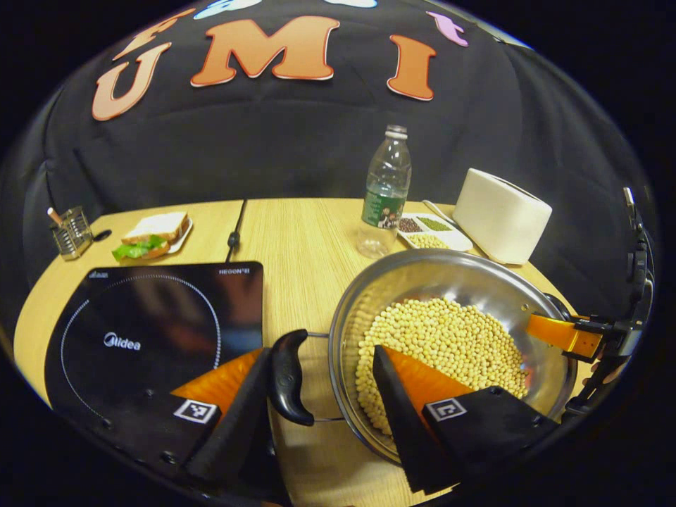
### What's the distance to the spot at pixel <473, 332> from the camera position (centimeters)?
~21.3 cm.

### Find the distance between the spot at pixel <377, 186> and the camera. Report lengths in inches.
~11.4 in.

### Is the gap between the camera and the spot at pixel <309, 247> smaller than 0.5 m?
Yes.

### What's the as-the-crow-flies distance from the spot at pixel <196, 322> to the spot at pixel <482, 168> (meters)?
~0.797 m.

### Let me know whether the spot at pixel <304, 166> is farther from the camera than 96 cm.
No.

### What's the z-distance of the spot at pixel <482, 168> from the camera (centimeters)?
~55.7 cm.

